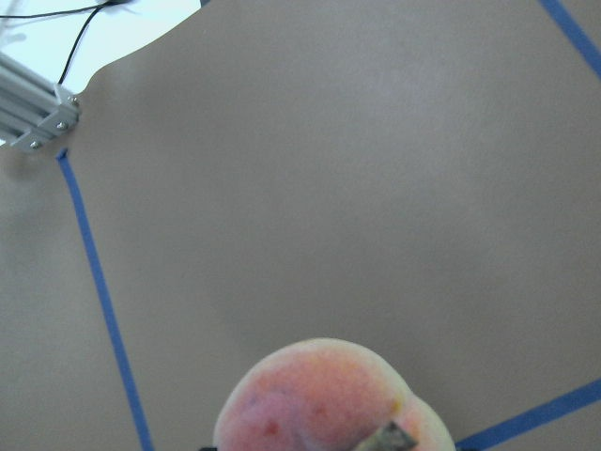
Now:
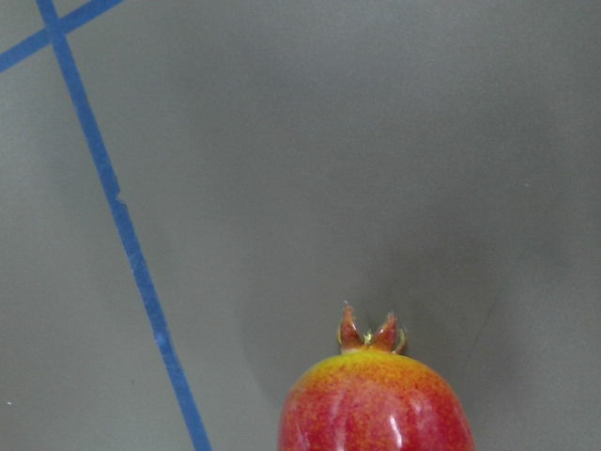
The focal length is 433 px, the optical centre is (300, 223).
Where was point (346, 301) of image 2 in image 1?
out of view
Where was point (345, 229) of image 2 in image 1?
out of view
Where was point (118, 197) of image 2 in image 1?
out of view
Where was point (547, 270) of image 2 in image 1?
out of view
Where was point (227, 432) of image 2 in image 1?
out of view
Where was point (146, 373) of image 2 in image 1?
out of view
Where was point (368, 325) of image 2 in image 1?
out of view
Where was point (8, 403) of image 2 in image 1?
out of view
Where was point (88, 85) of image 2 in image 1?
out of view
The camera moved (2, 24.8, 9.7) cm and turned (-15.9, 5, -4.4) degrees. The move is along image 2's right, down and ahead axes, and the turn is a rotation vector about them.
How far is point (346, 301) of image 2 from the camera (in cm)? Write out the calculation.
Match in image 1: out of view, so can't triangulate
Estimated depth ≈ 22.1 cm
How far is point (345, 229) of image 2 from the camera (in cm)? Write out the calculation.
Match in image 1: out of view, so can't triangulate
Estimated depth ≈ 21.9 cm
